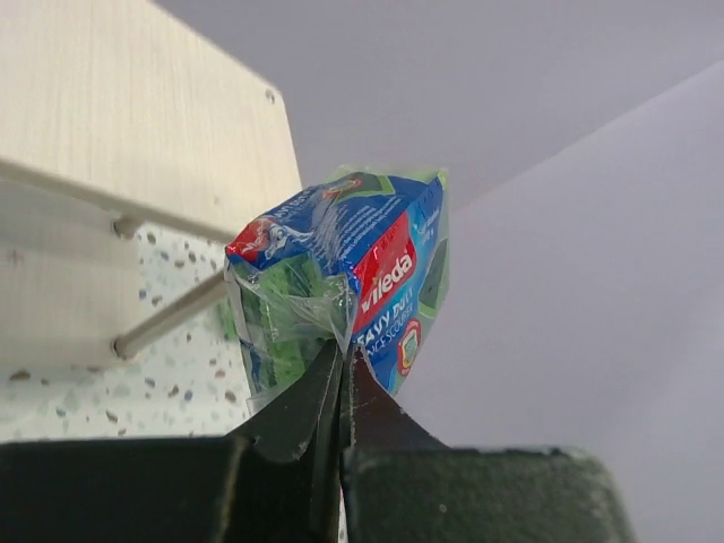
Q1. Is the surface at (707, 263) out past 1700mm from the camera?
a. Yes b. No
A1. b

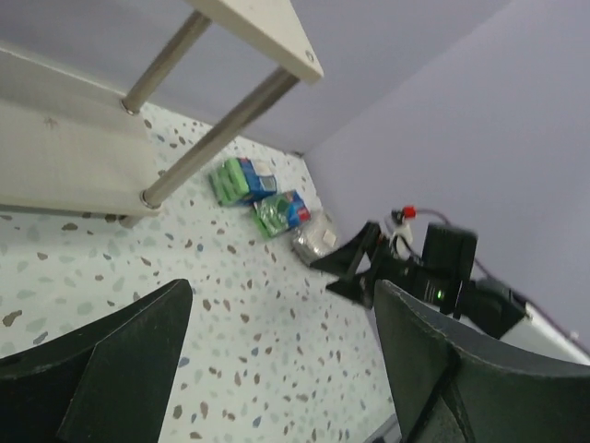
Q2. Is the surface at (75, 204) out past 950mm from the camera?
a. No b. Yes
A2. a

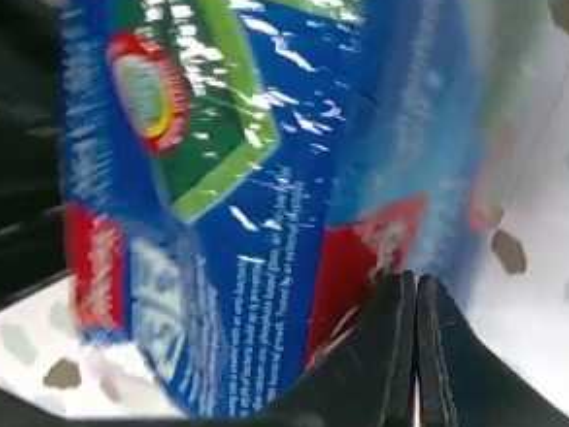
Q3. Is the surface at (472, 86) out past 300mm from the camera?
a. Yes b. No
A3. b

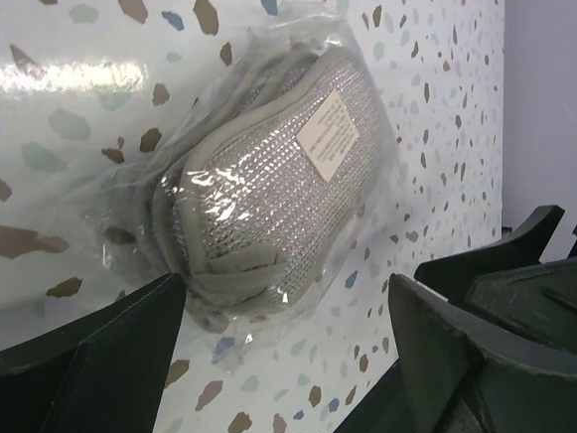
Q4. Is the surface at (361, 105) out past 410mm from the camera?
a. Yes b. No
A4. b

